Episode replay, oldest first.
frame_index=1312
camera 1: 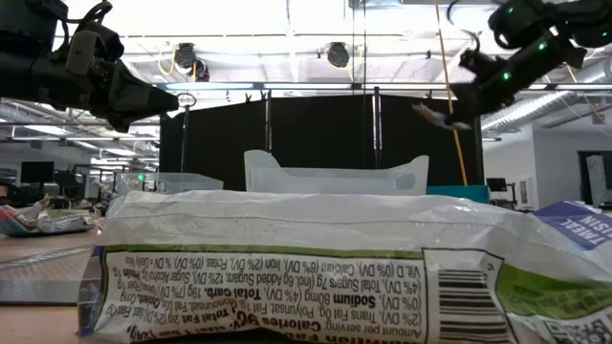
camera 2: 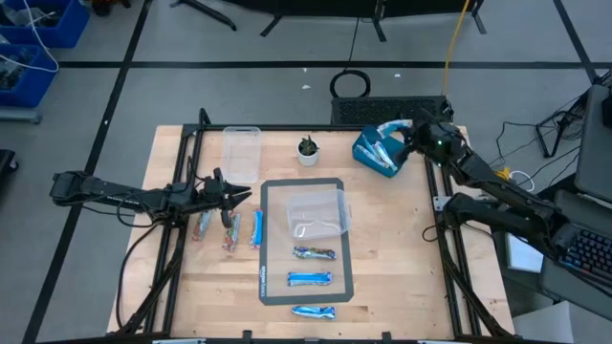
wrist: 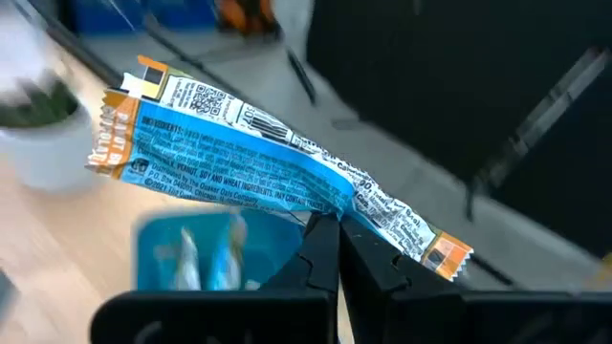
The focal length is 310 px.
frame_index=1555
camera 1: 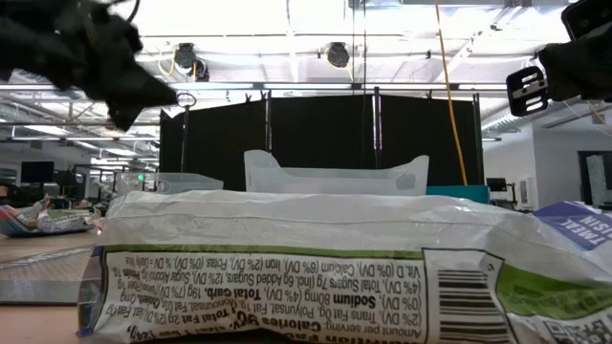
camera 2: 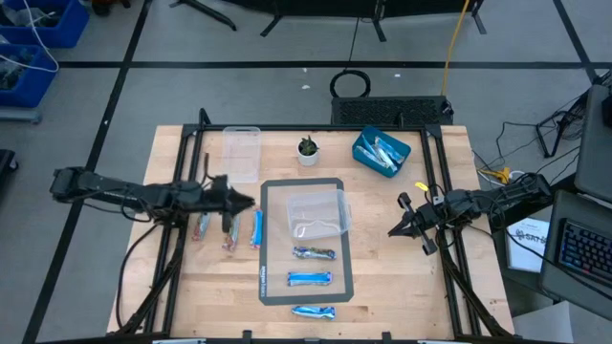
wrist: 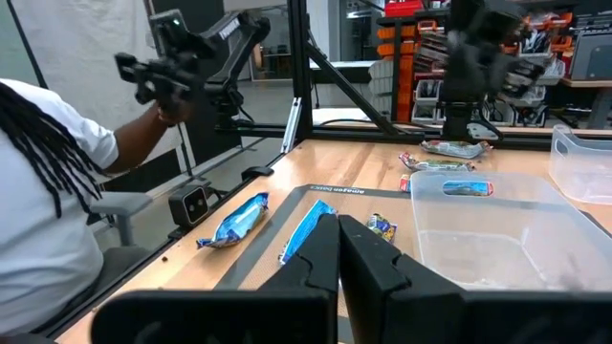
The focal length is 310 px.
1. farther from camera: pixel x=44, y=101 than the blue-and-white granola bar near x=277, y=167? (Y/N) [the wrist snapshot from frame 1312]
Y
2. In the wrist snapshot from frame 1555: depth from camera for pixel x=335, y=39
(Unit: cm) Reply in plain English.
About 501.0 cm from the camera.
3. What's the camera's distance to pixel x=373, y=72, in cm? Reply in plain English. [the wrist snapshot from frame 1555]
293.3 cm, roughly.
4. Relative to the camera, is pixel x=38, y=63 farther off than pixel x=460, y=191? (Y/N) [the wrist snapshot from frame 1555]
Y
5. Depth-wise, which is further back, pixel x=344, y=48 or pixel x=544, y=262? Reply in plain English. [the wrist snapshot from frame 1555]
Pixel x=344, y=48 is more distant.
